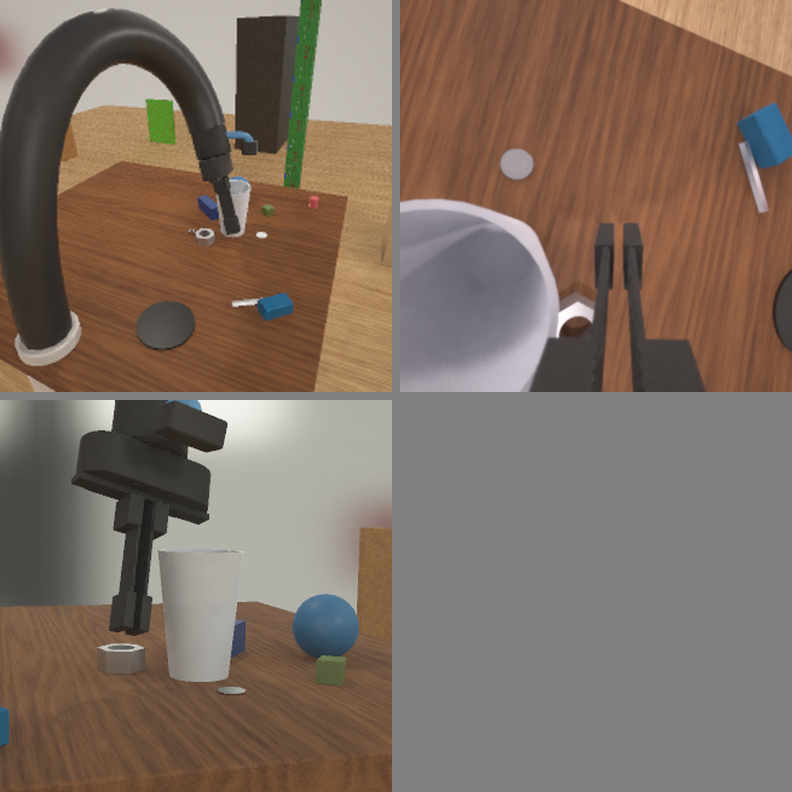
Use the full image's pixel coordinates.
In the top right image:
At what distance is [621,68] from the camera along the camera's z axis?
20.8 centimetres

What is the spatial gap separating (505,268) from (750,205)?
22.0cm

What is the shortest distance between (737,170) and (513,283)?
215 mm

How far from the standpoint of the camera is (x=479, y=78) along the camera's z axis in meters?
0.19

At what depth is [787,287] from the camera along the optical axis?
22.4 centimetres

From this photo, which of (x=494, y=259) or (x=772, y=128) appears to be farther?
(x=772, y=128)

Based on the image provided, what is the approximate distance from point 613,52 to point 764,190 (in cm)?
18.9

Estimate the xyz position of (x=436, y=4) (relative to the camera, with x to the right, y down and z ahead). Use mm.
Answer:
(-113, -137, 187)

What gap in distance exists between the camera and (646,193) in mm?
208

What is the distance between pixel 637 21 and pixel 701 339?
11.14 inches

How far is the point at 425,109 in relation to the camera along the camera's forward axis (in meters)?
0.18

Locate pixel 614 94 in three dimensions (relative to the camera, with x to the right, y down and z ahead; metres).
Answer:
(0.016, -0.084, 0.207)

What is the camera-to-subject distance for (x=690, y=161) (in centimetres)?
21.6

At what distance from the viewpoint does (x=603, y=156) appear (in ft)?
0.67

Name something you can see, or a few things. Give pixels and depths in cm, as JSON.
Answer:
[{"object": "cup", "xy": [449, 300], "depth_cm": 14.6}, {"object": "block", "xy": [768, 136], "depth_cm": 20.4}, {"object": "coin", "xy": [517, 164], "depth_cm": 19.0}]

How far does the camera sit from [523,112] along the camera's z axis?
0.19 metres
